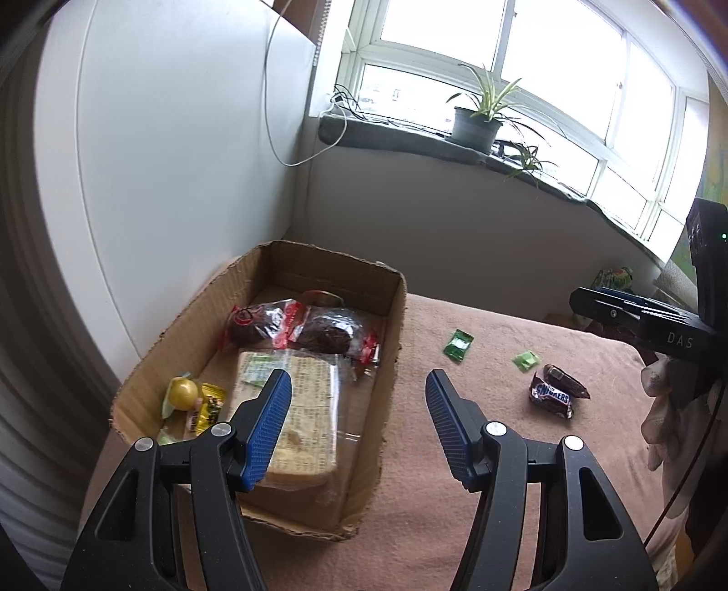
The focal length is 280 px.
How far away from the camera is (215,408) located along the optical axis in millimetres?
181

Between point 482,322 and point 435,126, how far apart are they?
1.272 m

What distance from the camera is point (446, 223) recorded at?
729 mm

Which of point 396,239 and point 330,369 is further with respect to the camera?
point 396,239

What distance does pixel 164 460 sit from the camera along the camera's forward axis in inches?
2.32

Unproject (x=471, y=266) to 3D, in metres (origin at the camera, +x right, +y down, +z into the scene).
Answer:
(0.344, -0.110, 0.802)

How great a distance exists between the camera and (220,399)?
191 millimetres

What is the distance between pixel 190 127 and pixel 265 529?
1.183ft

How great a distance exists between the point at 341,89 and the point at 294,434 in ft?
3.565

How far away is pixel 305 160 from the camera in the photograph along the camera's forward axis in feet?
2.118

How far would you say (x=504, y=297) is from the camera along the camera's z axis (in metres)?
0.866

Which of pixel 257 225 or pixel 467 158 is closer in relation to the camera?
pixel 257 225

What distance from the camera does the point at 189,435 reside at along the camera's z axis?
0.168 metres

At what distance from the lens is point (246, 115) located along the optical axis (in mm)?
316

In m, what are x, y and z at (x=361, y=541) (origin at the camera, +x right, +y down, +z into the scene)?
(0.002, 0.164, 0.140)

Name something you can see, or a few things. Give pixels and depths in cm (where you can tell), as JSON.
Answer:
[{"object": "small yellow ball-shaped sweet", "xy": [183, 393], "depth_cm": 17.2}, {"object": "open cardboard box", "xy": [387, 364]}, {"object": "yellow sachet", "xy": [208, 406], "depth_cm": 18.0}]

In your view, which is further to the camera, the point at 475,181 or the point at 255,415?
the point at 475,181

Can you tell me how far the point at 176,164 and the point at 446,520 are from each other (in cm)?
39.7
